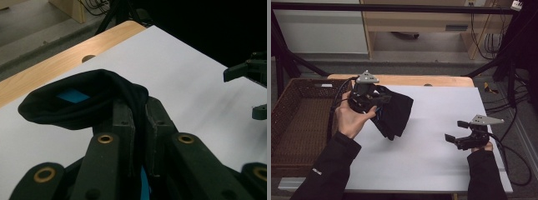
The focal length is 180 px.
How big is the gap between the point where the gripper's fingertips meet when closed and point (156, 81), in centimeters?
35.0

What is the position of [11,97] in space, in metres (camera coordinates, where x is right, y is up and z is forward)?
(-0.284, 0.005, 0.395)

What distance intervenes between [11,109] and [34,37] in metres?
1.353

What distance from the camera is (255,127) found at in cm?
40.7

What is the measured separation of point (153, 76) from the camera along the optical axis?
18.29 inches

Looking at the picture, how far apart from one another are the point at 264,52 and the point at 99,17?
1682 mm

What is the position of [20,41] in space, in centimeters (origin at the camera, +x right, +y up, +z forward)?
(-93.2, 48.6, 140.7)

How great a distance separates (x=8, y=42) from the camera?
1381 mm

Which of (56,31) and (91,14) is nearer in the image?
(56,31)

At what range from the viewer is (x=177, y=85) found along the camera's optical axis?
455 mm

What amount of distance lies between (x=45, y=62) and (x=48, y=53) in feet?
3.320

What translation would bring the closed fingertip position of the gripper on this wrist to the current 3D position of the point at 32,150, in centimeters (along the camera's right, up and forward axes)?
(-18.3, -8.4, 19.8)

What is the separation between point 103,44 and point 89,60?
10.6cm

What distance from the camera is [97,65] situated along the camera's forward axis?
46.6cm

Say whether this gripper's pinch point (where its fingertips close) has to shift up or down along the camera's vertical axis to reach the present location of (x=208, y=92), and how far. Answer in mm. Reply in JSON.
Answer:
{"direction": "up", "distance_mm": 27}

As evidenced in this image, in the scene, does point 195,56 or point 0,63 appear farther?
point 0,63

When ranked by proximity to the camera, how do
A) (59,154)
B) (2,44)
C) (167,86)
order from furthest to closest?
(2,44) → (167,86) → (59,154)

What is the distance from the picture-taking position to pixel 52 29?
5.074 feet

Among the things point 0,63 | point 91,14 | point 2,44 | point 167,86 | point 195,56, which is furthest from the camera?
point 91,14

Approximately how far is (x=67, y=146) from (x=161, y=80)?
269 millimetres

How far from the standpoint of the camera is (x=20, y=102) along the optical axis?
370 millimetres

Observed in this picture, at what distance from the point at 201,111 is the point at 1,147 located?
1.344ft

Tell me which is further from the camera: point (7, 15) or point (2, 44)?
point (7, 15)

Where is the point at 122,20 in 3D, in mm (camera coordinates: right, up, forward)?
(-90, 669, 1514)

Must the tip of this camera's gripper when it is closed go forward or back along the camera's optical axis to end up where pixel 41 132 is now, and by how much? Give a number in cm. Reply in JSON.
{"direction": "forward", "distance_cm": 22.2}

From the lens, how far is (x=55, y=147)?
321mm

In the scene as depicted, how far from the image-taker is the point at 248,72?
333 millimetres
